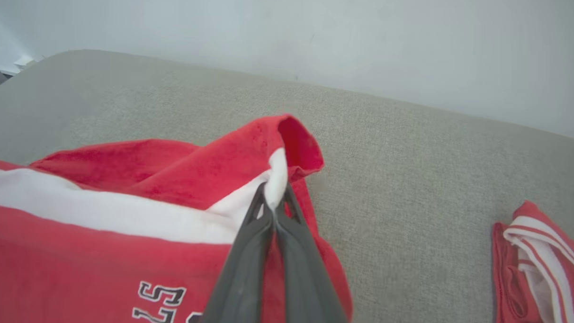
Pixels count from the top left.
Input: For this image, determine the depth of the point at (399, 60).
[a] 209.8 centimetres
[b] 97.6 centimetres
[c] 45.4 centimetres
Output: c
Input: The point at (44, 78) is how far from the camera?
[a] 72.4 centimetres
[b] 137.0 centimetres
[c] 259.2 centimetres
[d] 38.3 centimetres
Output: d
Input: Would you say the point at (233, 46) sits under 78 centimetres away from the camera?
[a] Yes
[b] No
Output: a
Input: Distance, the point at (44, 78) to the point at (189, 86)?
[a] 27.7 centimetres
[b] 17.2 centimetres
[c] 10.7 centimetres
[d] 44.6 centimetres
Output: a
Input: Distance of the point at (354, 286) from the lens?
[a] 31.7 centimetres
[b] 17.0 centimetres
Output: b
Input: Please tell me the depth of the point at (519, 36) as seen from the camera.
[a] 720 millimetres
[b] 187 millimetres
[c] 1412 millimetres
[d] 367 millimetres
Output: d
